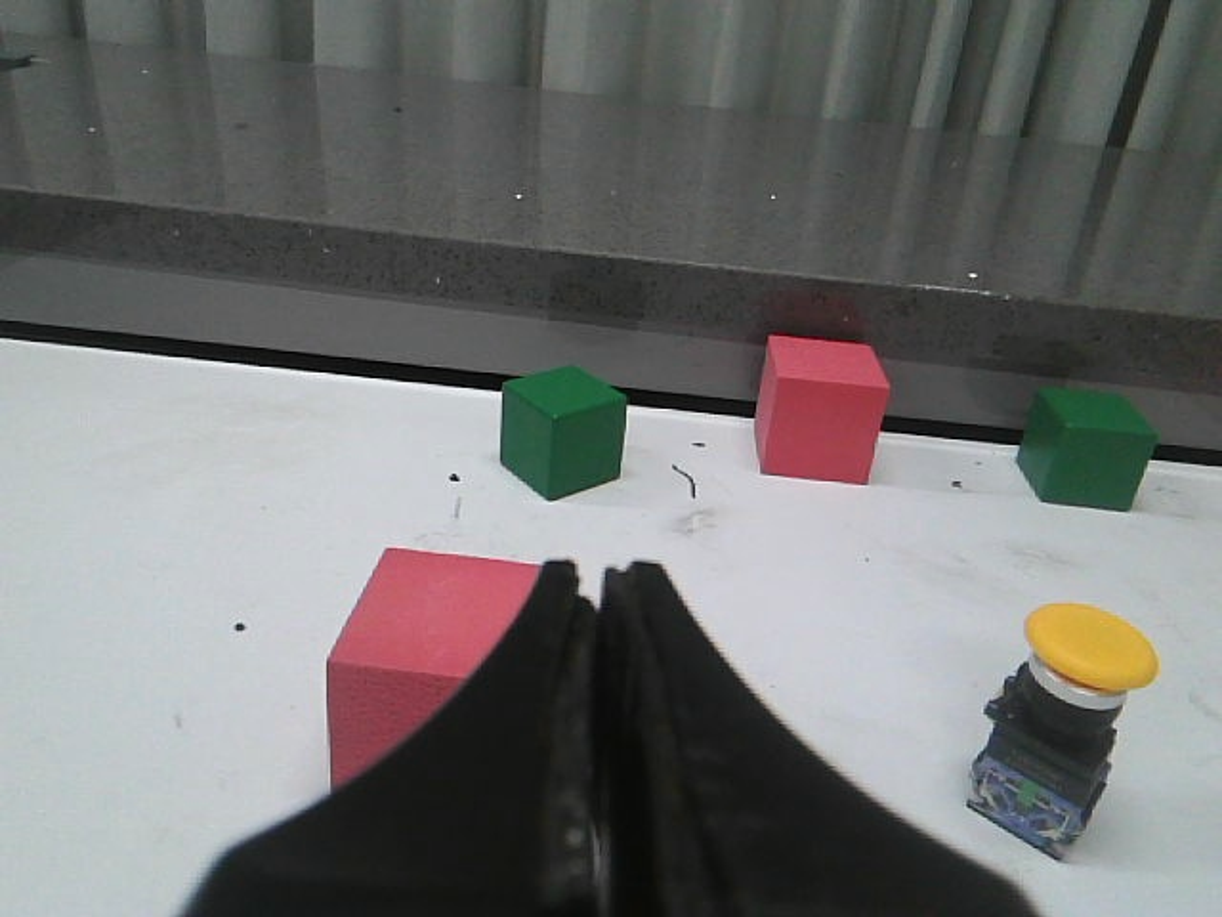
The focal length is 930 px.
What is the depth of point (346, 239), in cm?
55.4
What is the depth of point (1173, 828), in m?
0.325
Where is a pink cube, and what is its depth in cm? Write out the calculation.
Pixel: (825, 390)
Endpoints: (813, 479), (830, 340)
Size in pixels = sqrt((830 - 813)^2 + (479 - 340)^2) = 140 px
Actual size: about 8.1 cm
Depth = focal length * actual size / size in pixels = 930 * 8.1 / 140 = 53.8 cm
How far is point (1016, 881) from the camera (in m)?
0.301
